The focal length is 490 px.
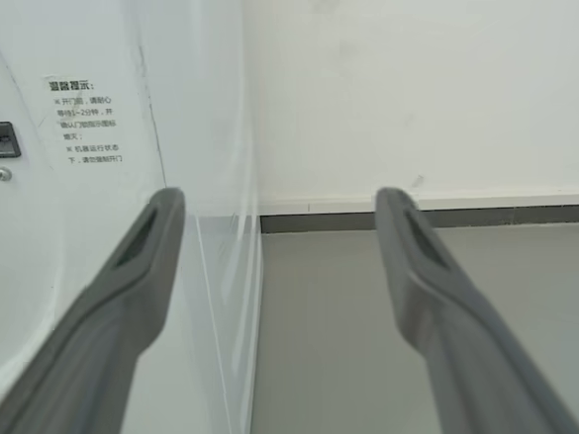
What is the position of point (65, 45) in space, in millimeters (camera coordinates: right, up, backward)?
(-109, 84, -229)

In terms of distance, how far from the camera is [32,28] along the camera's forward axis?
0.22 m

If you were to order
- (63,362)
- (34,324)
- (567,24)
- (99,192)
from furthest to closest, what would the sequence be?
(567,24) → (34,324) → (99,192) → (63,362)

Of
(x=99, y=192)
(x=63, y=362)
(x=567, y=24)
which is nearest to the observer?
(x=63, y=362)

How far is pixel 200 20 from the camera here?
37.8 cm

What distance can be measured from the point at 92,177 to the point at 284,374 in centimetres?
54.4

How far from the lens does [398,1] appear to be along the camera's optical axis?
791 millimetres

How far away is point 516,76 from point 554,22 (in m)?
0.10

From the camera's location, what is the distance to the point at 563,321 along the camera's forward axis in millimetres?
794

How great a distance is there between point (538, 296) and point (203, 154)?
694mm

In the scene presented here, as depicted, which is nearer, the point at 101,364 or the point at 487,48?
the point at 101,364

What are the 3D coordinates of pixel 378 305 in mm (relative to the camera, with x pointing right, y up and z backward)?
(149, -148, -846)

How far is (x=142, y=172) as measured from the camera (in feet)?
0.88

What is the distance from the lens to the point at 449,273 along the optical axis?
89 mm

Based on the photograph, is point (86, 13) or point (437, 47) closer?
point (86, 13)

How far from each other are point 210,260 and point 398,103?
611 mm

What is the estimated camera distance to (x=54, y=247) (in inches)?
12.06

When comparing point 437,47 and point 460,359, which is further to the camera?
point 437,47

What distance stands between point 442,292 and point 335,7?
2.632ft

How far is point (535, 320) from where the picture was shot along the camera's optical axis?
797 mm

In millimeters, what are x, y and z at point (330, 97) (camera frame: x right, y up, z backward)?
(74, 221, -885)

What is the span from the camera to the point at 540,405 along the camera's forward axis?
69mm

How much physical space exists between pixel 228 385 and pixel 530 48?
740mm
